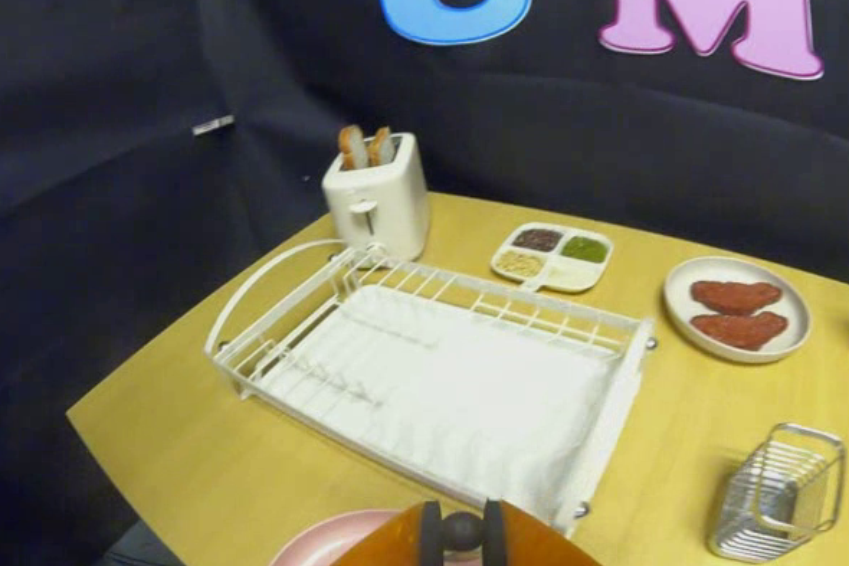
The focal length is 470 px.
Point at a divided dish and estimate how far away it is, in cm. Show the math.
Position in the image: (553, 258)
Endpoints: (495, 252), (608, 263)
Size in pixels = sqrt((608 - 495)^2 + (263 - 252)^2) = 114 px
True size: about 16.1 cm
Distance = focal length * true size / size in pixels = 470 * 16.1 / 114 = 66.4 cm
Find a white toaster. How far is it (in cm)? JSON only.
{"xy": [377, 193], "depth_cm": 57.3}
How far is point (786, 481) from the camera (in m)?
0.322
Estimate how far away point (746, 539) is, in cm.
27.1
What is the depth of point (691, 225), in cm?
73.2
